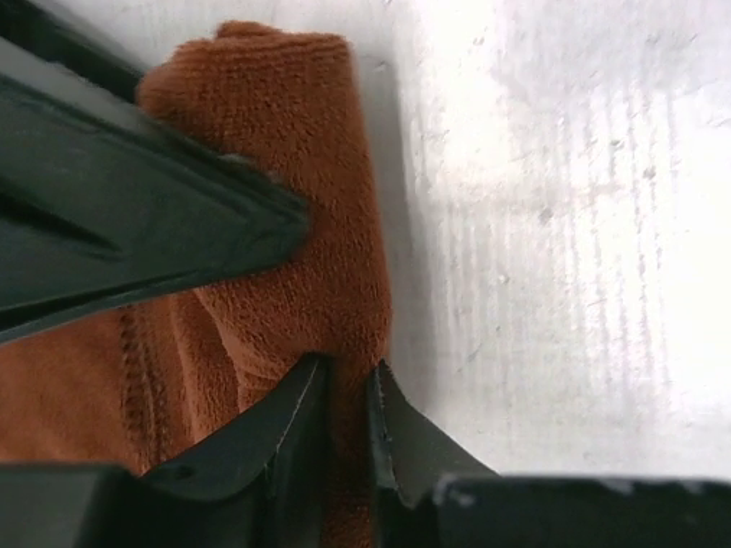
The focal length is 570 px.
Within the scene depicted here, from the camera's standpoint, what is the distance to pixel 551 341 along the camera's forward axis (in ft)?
0.531

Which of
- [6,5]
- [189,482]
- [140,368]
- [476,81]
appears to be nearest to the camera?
[189,482]

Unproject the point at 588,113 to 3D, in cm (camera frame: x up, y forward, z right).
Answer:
(4.2, 14.9, 5.8)

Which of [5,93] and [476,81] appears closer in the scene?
[5,93]

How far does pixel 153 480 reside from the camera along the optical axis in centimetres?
6.7

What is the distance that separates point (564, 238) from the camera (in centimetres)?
15.6

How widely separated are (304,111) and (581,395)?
0.362 ft

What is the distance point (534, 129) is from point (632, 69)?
0.027m

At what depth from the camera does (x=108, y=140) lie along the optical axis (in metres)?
0.095

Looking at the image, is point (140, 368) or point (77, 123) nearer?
point (77, 123)

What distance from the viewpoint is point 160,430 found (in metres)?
0.191

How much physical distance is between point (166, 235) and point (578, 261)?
10.8cm

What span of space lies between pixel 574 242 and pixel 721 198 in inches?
1.48

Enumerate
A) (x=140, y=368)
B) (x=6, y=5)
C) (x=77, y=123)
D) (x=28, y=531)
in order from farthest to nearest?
(x=140, y=368)
(x=6, y=5)
(x=77, y=123)
(x=28, y=531)

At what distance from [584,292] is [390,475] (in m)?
0.105

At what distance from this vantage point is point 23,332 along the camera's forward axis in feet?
0.348

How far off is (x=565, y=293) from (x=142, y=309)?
0.131 meters

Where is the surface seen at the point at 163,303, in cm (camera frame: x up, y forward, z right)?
(-0.9, 17.9, -6.4)

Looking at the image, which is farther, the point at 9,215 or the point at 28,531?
the point at 9,215

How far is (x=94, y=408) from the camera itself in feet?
0.640

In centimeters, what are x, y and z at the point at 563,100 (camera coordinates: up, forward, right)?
(4.5, 14.9, 5.1)

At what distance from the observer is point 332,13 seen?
156 mm

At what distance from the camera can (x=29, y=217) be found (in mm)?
98
